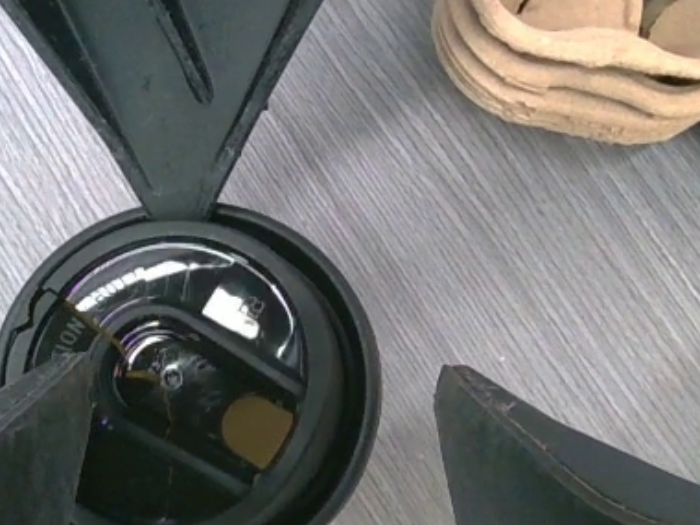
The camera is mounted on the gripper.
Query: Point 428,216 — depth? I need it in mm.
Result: 294 millimetres
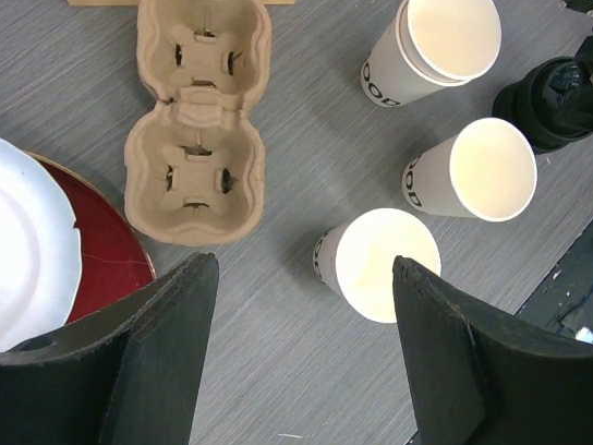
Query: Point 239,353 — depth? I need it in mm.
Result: 406 millimetres
